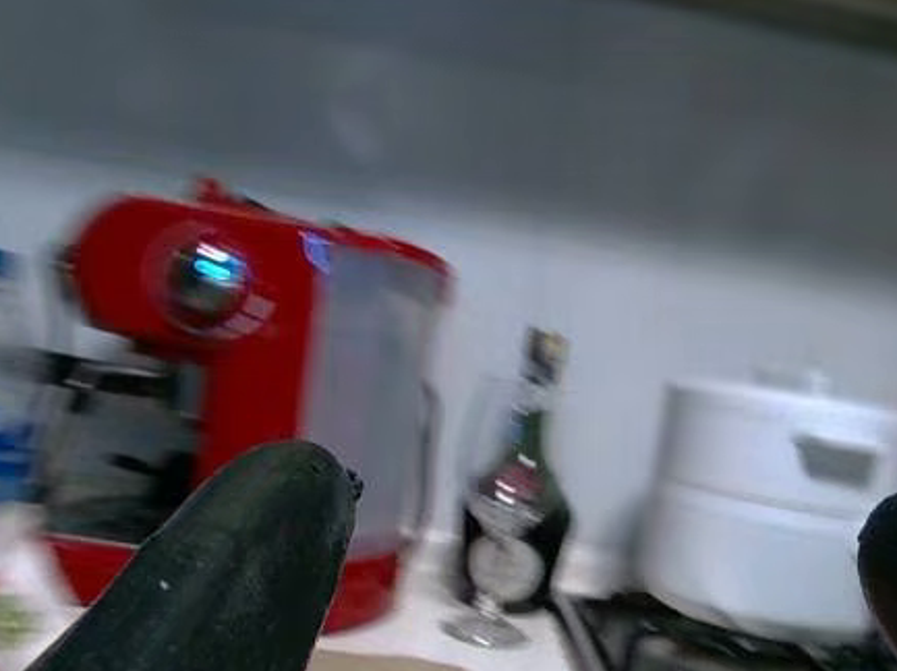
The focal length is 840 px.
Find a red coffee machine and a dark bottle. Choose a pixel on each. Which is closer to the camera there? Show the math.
Red coffee machine: at (276, 328), depth ≈ 53.4 cm
Dark bottle: at (525, 473), depth ≈ 65.5 cm
Comparison: 53.4 < 65.5
Closer to the camera: red coffee machine
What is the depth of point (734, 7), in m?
0.791
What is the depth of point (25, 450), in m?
0.369
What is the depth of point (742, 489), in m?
0.571
